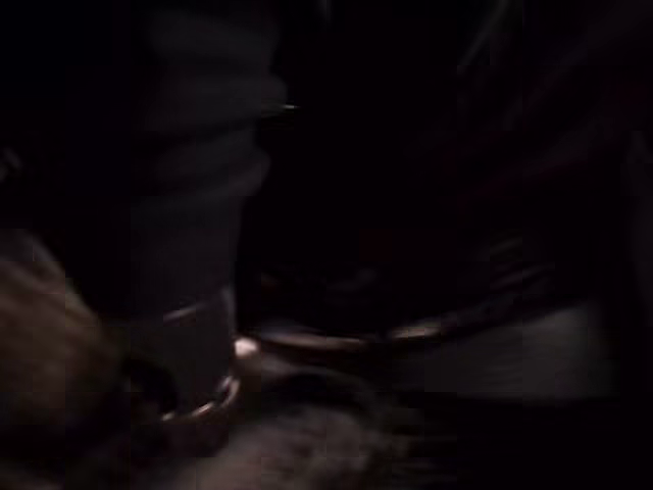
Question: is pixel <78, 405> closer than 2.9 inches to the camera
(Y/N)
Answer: N

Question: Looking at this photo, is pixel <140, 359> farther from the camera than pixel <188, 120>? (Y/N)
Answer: Y

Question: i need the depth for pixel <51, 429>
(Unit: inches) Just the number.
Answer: 5.0

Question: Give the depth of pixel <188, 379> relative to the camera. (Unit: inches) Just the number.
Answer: 5.4

